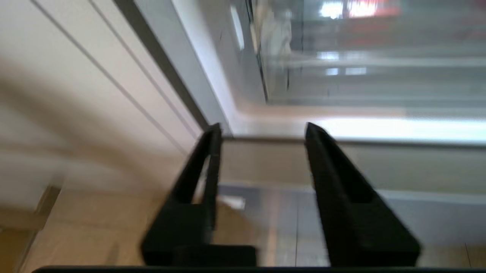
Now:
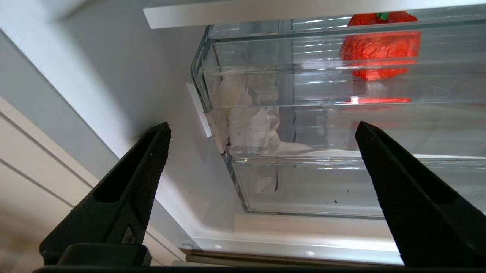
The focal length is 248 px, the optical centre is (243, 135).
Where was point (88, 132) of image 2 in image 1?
[185, 36]
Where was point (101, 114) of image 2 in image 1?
[192, 24]
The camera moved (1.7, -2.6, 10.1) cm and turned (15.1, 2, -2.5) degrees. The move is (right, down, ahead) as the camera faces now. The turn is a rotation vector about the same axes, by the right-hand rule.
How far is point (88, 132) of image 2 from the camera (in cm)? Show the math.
Same point in image 1: (185, 36)
Lens distortion: small
Without the rotation = (185, 36) rotated by (-15.1, -2, 2.5) degrees = (183, 103)
Shift in x = 183 - 88 = 95 px
Pixels from centre = 183 - 243 = -60 px
Depth = (focal length * move right - pixels from centre * move ahead) / shift = (248 * 1.7 - (-60) * 10.1) / 95 = (421.6 - (-606)) / 95 = 1027.6 / 95 = 10.8 cm
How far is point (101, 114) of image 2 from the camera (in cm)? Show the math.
Same point in image 1: (192, 24)
Lens distortion: small
Without the rotation = (192, 24) rotated by (-15.1, -2, 2.5) degrees = (190, 93)
Shift in x = 190 - 101 = 89 px
Pixels from centre = 190 - 243 = -53 px
Depth = (focal length * move right - pixels from centre * move ahead) / shift = (248 * 1.7 - (-53) * 10.1) / 89 = (421.6 - (-535.3)) / 89 = 956.9 / 89 = 10.8 cm
